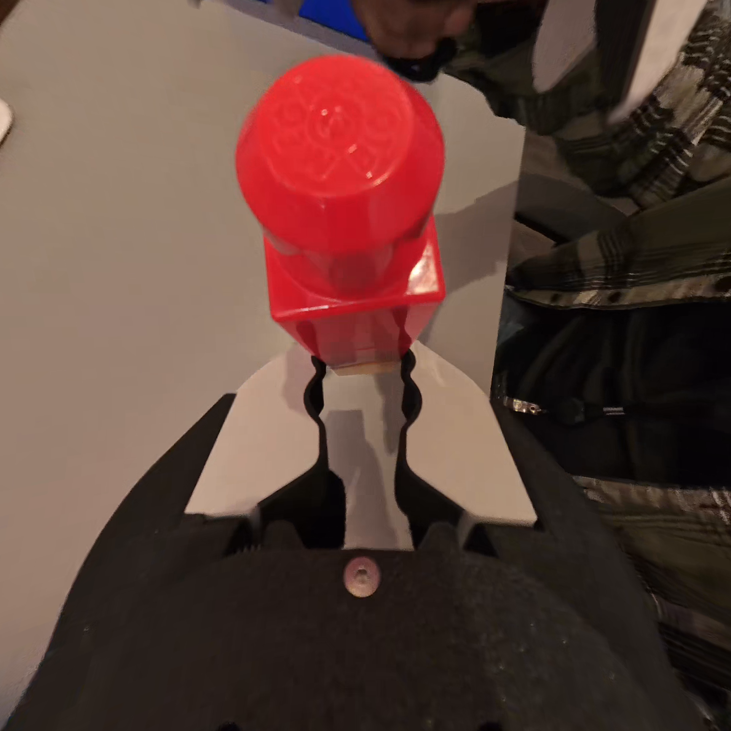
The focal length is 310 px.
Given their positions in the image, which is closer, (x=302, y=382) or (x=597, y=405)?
(x=302, y=382)

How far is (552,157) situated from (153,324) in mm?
1475

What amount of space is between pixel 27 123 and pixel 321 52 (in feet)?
1.053

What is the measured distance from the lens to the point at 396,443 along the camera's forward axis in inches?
11.46

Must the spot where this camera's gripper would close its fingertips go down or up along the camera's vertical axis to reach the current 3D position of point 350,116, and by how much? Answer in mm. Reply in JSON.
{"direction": "up", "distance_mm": 19}

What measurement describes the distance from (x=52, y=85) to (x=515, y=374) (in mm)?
586

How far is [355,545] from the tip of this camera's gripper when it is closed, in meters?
0.207

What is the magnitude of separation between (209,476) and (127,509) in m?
0.015

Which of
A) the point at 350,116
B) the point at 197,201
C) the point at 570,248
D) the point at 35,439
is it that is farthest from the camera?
the point at 570,248

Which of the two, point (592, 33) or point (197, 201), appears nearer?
point (592, 33)

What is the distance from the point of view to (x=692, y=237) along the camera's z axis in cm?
26.7

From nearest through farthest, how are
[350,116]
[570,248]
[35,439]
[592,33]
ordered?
[350,116] < [592,33] < [35,439] < [570,248]

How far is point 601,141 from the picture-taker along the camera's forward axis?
252mm

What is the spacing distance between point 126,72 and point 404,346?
1.537ft

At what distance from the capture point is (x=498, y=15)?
0.162 m

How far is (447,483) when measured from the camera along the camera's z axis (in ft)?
0.224

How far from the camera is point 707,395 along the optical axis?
228 millimetres

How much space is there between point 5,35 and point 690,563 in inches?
30.43

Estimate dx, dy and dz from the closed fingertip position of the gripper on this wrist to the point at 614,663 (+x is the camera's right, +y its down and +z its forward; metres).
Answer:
(0.034, 0.050, -0.102)

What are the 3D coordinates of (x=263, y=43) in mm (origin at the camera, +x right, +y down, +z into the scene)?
(-121, -380, 363)

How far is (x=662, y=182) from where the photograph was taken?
0.926ft

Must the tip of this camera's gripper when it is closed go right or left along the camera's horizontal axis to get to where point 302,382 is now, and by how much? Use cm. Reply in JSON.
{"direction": "left", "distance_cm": 1.9}

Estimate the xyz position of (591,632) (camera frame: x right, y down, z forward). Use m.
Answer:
(0.033, 0.039, 0.044)

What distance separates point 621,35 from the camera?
0.190 feet

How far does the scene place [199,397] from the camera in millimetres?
272

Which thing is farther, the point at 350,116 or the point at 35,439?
the point at 35,439

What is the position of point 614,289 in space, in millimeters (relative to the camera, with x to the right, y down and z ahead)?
(266, -81, 328)
